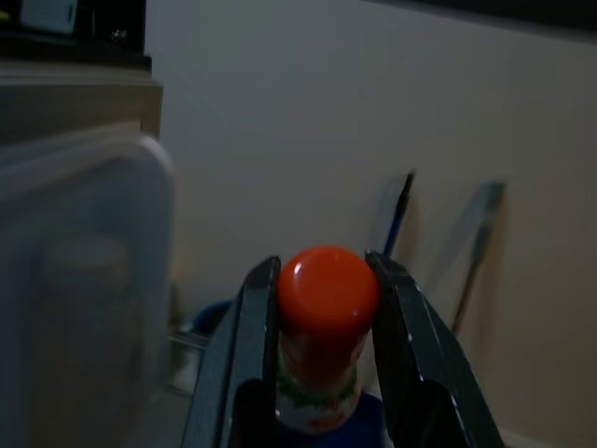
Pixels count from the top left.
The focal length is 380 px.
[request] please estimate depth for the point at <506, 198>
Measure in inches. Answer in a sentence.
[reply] In camera coordinates, the point at <506, 198> has a depth of 31.2 in.
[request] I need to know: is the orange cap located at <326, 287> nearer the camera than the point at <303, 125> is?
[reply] Yes
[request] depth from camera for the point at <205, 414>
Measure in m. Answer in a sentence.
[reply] The point at <205, 414> sits 0.062 m from the camera.
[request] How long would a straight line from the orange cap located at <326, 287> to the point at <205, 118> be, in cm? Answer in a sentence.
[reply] From the orange cap located at <326, 287> to the point at <205, 118> it is 84.0 cm.
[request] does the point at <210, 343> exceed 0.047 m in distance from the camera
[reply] Yes
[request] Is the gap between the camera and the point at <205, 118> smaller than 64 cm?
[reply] No
